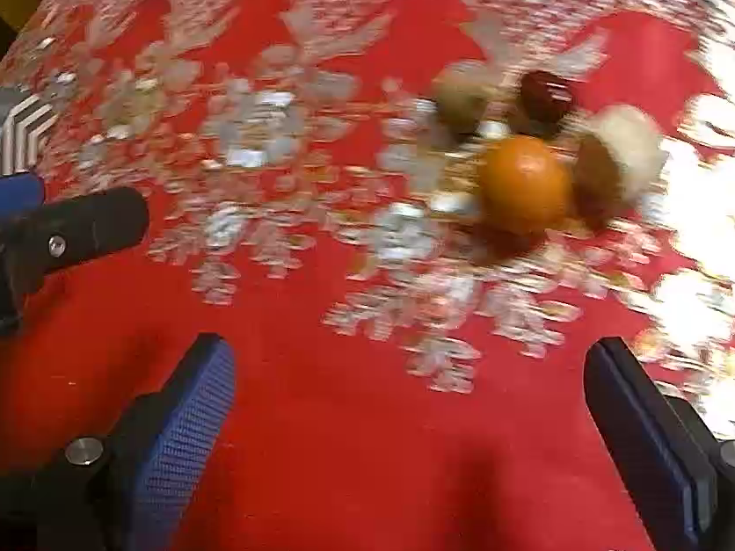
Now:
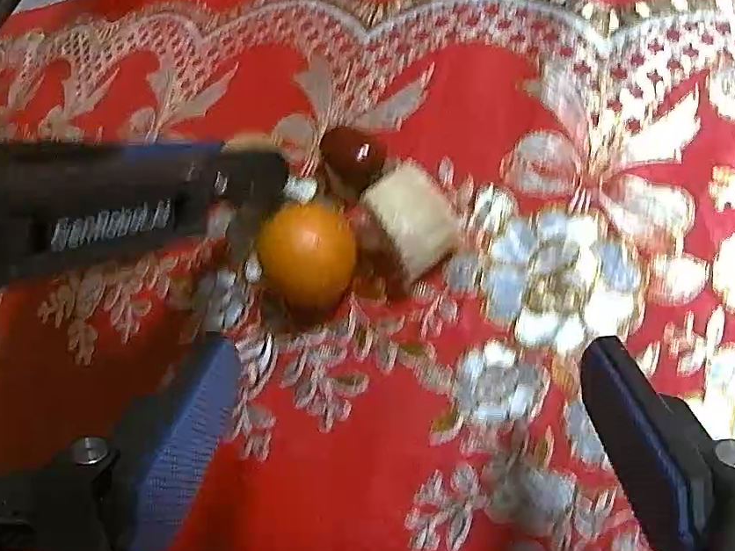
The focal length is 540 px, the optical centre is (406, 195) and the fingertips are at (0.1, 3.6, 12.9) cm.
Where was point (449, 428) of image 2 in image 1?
[652, 349]
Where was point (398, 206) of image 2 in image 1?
[626, 139]
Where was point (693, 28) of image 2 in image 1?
out of view
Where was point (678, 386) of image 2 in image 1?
out of view
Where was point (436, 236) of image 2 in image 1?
[647, 173]
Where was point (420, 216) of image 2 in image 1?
[638, 152]
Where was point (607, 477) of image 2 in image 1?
out of view
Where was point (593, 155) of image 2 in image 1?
out of view
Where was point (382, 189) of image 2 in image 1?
[607, 125]
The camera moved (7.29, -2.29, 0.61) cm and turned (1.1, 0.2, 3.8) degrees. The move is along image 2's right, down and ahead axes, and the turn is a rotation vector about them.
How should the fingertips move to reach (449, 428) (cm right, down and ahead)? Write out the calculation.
In image 1: (652, 349)
Lens distortion: too large to triangulate
Depth ~ 15.7 cm
Right of the camera ~ 1.3 cm
Down from the camera ~ 7.3 cm
From the fingertips = (right, down, depth) - fingertips = (1.3, 7.3, 15.7) - (0.1, 3.6, 12.9) = (1.2, 3.7, 2.8) cm
Between the fingers? no
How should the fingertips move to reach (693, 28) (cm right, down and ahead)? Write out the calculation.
In image 1: out of view, so can't triangulate
Depth ~ 19.1 cm
Right of the camera ~ 11.7 cm
Down from the camera ~ -6.8 cm
From the fingertips = (right, down, depth) - fingertips = (11.7, -6.8, 19.1) - (0.1, 3.6, 12.9) = (11.6, -10.4, 6.2) cm
Between the fingers? no
